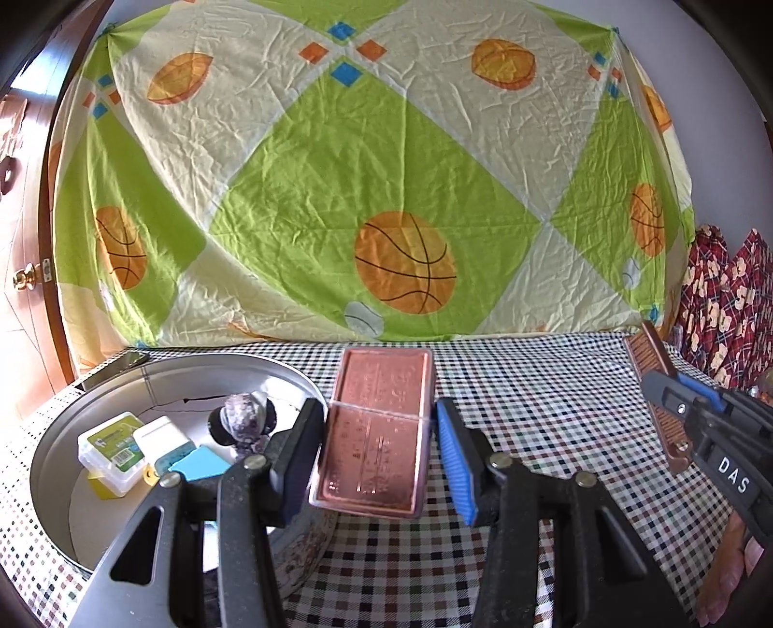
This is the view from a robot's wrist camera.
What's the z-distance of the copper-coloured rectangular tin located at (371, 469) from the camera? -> 100 millimetres
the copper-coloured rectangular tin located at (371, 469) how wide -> 41 millimetres
